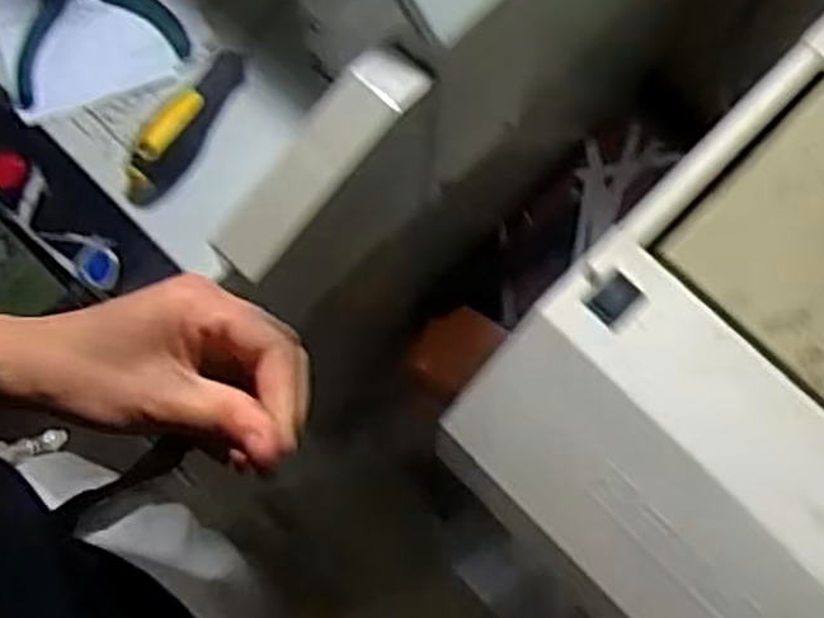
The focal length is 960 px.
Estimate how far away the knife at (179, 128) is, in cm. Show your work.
Edge pixels: (227, 49), (132, 204)
Physical size parallel to the image plane ≈ 11.7 cm
Size in the image = √((227 − 132)² + (204 − 49)²) = 182 px
Distance = focal length × physical size ÷ size in the image = 960 × 11.7 ÷ 182 = 61.7 cm
